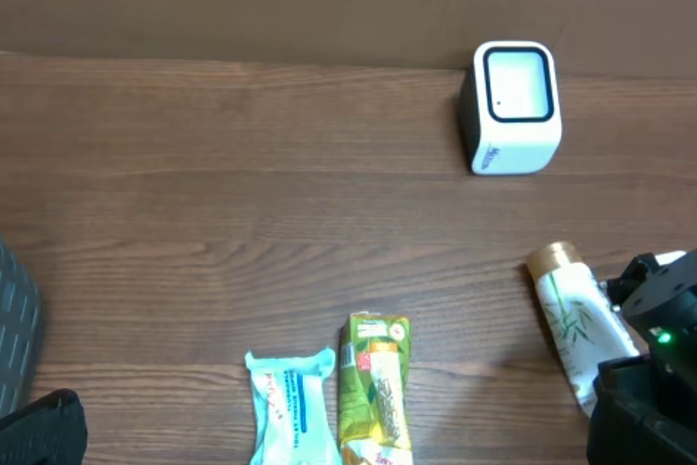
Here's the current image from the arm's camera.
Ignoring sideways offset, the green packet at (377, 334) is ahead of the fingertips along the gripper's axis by 25.7 centimeters.
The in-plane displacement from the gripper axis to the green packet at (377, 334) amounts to 4.0 centimeters to the right and 16.8 centimeters down.
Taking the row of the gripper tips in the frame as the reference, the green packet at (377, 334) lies above it.
